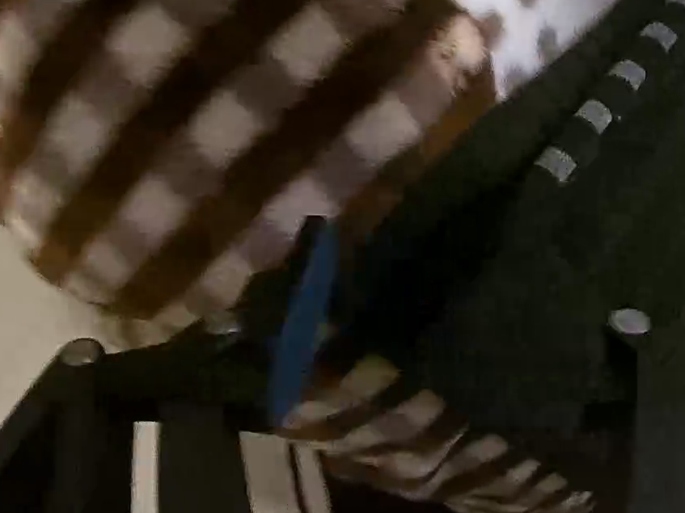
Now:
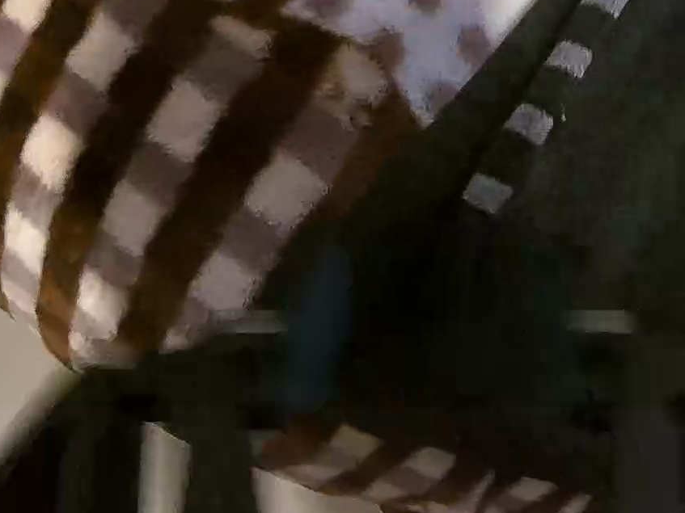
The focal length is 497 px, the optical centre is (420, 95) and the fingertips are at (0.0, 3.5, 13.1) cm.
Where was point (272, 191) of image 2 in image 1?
[373, 129]
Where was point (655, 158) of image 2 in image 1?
[660, 183]
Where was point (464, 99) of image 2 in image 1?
[537, 87]
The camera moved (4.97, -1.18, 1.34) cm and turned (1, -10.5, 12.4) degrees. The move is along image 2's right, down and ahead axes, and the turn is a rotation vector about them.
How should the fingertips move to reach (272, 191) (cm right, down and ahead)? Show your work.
Same point in image 1: (373, 129)
Lens distortion: small
With the camera's turn undone = (373, 129) rotated by (-1, 10.5, -12.4) degrees = (473, 137)
Parallax in x = 473 - 272 = 201 px
Pixels from centre = 473 - 420 = 53 px
Depth = (focal length · move right - pixels from centre · move ahead) / parallax = (497 · 4.97 - 53 · 1.34) / 201 = (2470.09 - 71.02) / 201 = 2399.07 / 201 = 11.9 cm
Right of the camera ≈ -3.7 cm
Down from the camera ≈ 2.4 cm
From the fingertips = (right, down, depth) - fingertips = (-3.7, 2.4, 11.9) - (0.0, 3.5, 13.1) = (-3.7, -1.1, -1.2) cm
Between the fingers? maybe
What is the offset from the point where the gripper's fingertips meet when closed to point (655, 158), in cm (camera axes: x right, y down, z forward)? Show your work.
Same point in image 1: (660, 183)
Lens distortion: too large to triangulate
Estimated depth ≈ 12.9 cm
Right of the camera ≈ 6.7 cm
Down from the camera ≈ 1.8 cm
From the fingertips = (right, down, depth) - fingertips = (6.7, 1.8, 12.9) - (0.0, 3.5, 13.1) = (6.7, -1.7, -0.2) cm
Between the fingers? no
